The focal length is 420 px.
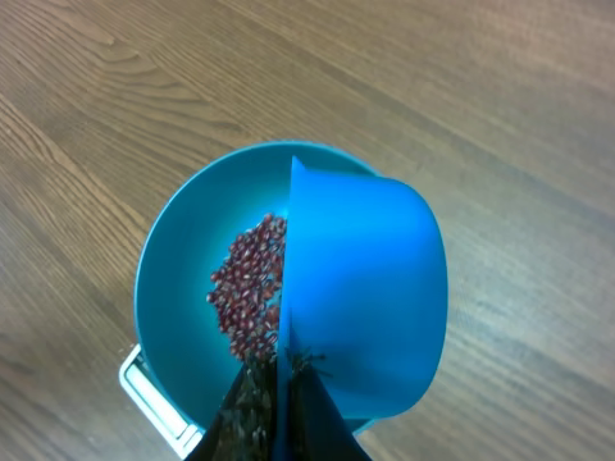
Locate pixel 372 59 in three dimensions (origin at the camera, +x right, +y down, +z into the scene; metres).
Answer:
(0.055, -0.147, 0.359)

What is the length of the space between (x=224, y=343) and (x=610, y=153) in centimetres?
30.6

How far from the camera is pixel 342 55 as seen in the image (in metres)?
0.366

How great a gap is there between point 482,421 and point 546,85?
0.254m

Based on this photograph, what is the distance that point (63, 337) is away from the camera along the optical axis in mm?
356

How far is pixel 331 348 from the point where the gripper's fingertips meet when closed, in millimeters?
12

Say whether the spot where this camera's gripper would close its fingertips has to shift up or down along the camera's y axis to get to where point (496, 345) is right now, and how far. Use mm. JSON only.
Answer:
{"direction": "down", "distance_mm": 45}

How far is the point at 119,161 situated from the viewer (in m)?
0.385

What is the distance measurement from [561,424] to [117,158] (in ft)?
1.350

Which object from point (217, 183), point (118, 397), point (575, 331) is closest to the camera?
point (217, 183)

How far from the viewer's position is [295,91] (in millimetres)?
366

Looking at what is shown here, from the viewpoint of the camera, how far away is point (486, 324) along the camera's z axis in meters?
0.295

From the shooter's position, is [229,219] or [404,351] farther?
[229,219]

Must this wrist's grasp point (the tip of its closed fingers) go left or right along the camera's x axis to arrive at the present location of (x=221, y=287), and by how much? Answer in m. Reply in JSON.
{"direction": "left", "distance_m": 0.056}

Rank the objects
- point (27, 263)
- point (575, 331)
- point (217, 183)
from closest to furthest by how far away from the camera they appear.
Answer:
point (217, 183)
point (575, 331)
point (27, 263)

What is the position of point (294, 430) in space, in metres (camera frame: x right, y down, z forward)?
(-0.002, 0.034, 0.070)

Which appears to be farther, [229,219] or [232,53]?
[232,53]

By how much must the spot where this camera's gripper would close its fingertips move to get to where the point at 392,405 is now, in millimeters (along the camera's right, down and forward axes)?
(26, 10, 11)

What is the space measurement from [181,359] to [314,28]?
0.304 m

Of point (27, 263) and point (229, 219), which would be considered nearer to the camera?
point (229, 219)

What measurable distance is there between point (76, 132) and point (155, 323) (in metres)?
0.261

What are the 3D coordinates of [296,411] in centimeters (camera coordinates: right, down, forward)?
(-0.2, 3.0, 7.0)

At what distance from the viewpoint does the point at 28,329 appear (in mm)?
364

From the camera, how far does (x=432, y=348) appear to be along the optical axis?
10.5 centimetres

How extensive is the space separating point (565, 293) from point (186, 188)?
0.262 meters

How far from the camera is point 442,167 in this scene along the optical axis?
327mm

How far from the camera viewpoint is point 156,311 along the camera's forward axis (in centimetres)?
24.9
